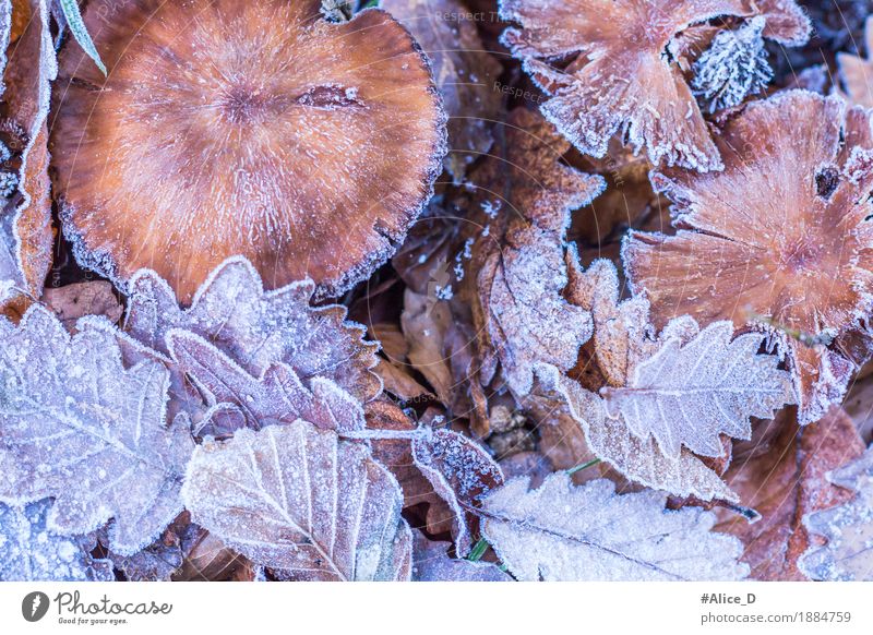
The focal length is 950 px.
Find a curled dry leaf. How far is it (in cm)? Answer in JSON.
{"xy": [529, 253], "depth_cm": 25.8}
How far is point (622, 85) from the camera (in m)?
0.26
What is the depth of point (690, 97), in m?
0.26
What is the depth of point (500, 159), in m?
0.27
